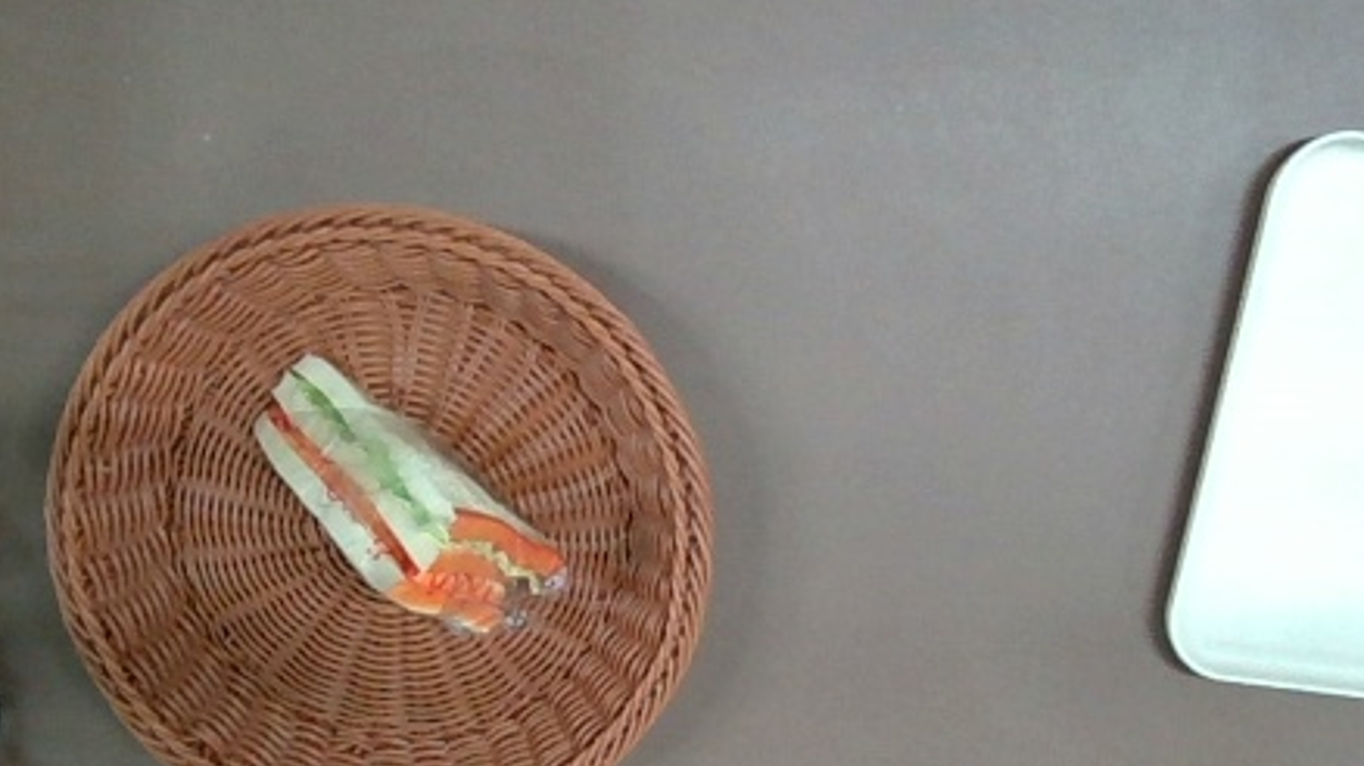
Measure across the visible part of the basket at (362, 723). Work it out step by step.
Physical size ≈ 28.9 cm
Edge pixels: (48, 527), (711, 527)
Size in pixels = 711 - 48 = 663 px
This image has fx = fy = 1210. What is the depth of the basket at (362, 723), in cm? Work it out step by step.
Depth = focal length × physical size / size in pixels = 1210 × 28.9 / 663 = 52.7 cm
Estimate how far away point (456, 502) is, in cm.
52.3
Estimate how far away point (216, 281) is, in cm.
51.6
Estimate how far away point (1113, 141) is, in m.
0.555
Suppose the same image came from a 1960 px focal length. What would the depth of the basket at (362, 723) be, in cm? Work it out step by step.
Depth = focal length × physical size / size in pixels = 1960 × 28.9 / 663 = 85.4 cm
